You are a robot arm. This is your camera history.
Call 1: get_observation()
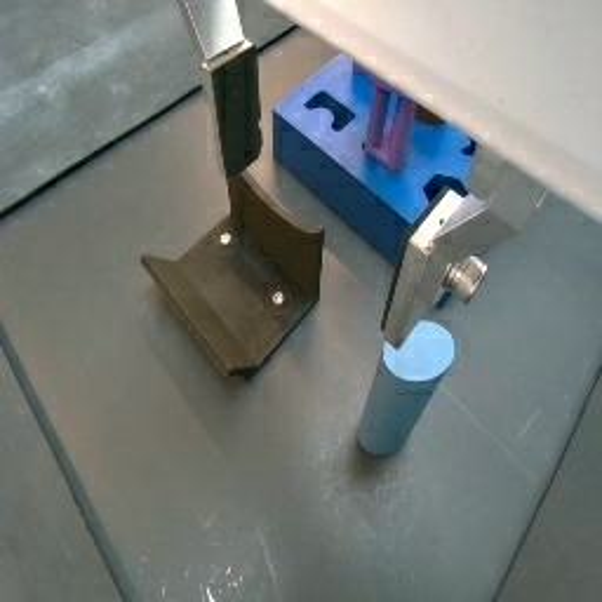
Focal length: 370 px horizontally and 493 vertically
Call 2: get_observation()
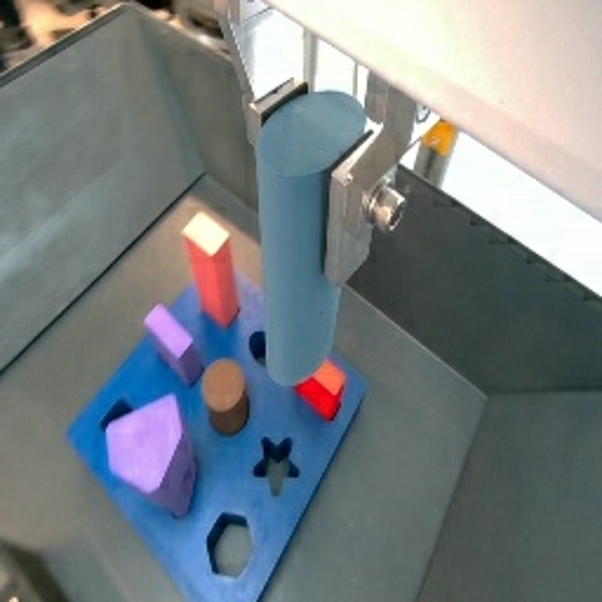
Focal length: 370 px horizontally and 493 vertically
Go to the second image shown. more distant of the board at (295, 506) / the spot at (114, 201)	The spot at (114, 201).
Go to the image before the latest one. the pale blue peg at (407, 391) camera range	20.9cm.
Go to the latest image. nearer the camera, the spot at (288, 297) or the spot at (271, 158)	The spot at (271, 158).
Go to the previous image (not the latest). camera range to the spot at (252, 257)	35.7cm.
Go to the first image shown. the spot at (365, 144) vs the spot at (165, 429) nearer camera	The spot at (165, 429).
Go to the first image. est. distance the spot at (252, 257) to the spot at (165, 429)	14.1cm.
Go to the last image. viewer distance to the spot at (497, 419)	42.5cm.
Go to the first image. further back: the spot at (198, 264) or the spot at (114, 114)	The spot at (114, 114).
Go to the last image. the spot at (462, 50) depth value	6.1cm.
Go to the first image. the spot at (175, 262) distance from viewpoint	35.2cm.
